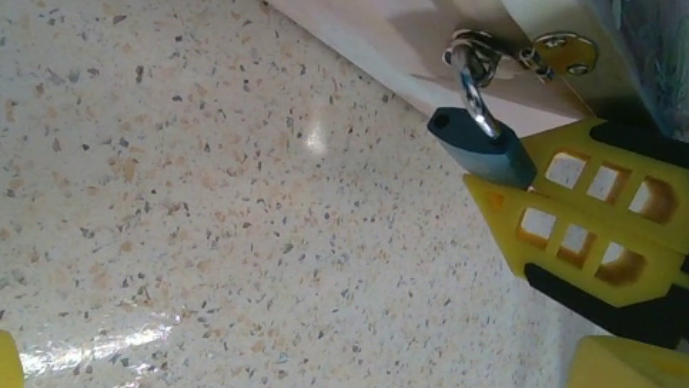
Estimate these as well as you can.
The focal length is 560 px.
Distance and direction, both horizontal and vertical, from the gripper's aim to the tiny bluish-silver padlock near [480, 143]? Give it in mm.
Move 48 millimetres to the right and 11 millimetres up.

How far forward is the tiny bluish-silver padlock near [480, 143], measured from the fingertips along where the gripper points? Give it in mm.
Looks like 64 millimetres.

